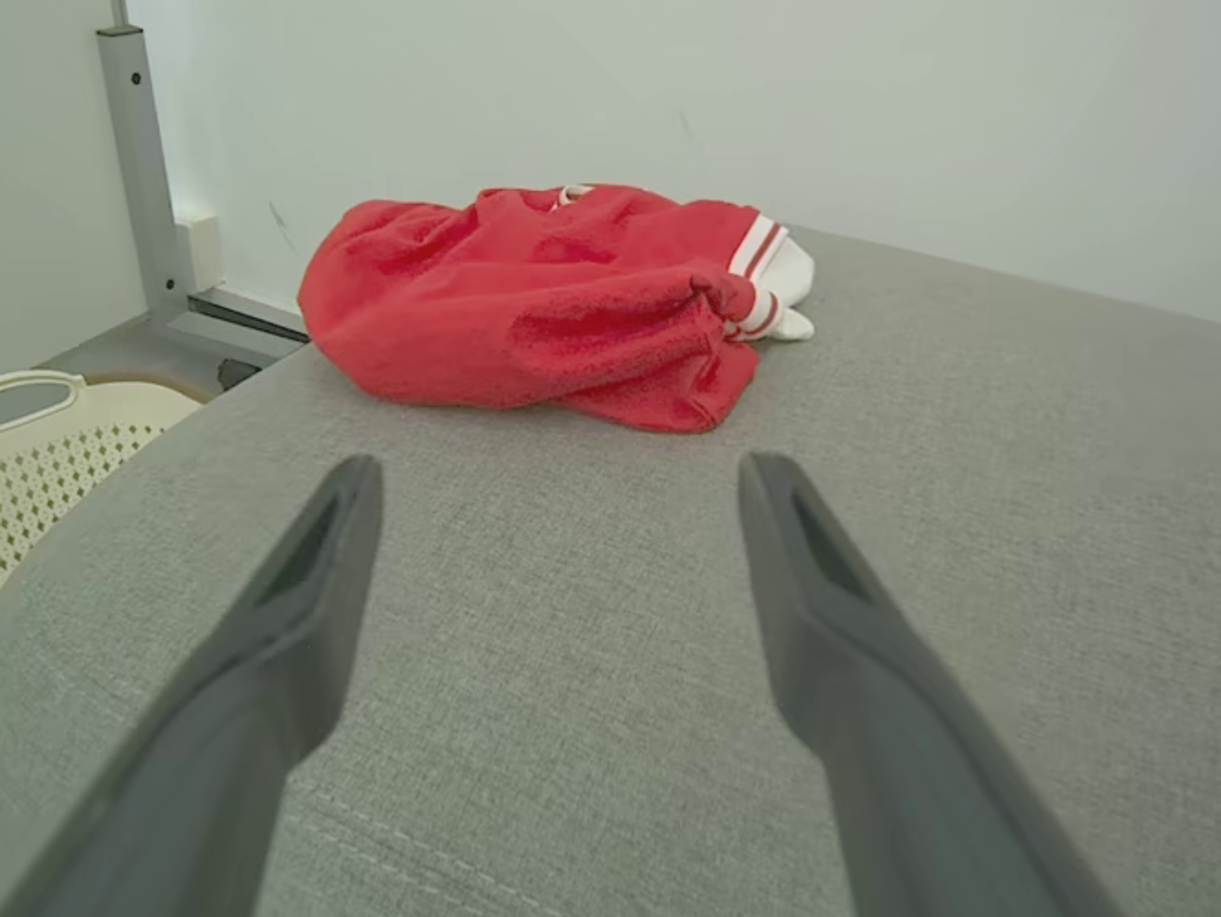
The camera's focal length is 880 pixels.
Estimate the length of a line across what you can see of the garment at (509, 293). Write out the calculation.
Real size ~ 22.9 cm
Edges: (307, 271), (810, 326)
Size in the image = sqrt((810 - 307)**2 + (326 - 271)**2) = 506 px
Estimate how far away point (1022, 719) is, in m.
0.240
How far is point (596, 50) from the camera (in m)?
0.756
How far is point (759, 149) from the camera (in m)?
0.733
